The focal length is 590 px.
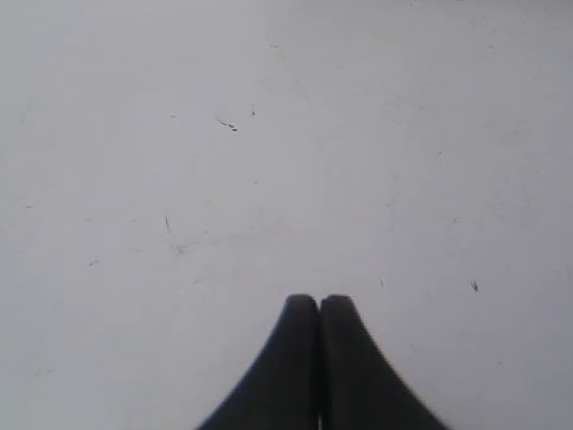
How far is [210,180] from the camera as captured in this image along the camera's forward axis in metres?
0.28

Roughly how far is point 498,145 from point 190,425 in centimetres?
20.9

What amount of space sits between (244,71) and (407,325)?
18.1 centimetres

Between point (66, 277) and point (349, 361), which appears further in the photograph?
point (66, 277)

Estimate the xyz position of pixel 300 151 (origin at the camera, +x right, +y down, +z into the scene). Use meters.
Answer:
(0.007, -0.033, 0.301)

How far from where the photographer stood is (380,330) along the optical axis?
0.779 ft

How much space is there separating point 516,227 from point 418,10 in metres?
0.19

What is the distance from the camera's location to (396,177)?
0.29 meters

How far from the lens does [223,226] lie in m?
0.27

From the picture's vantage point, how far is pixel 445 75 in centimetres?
34.9

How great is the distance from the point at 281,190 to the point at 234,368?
9.2cm

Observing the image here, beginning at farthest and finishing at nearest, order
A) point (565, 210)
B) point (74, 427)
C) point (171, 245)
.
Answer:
point (565, 210)
point (171, 245)
point (74, 427)

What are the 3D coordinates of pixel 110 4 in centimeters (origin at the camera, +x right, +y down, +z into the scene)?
(-11.4, -13.6, 38.0)

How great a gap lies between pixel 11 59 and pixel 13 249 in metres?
0.14

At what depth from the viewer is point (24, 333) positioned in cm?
23.1

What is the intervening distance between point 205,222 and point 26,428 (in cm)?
10.4

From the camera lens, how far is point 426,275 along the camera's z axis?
10.04 inches

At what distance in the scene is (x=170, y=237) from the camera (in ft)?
0.86

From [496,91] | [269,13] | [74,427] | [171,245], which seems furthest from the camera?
[269,13]

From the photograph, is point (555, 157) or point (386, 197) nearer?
point (386, 197)

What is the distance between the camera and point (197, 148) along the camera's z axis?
0.30 m

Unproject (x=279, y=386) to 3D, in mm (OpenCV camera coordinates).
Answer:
(-1, 24, 84)

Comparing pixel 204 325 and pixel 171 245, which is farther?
pixel 171 245
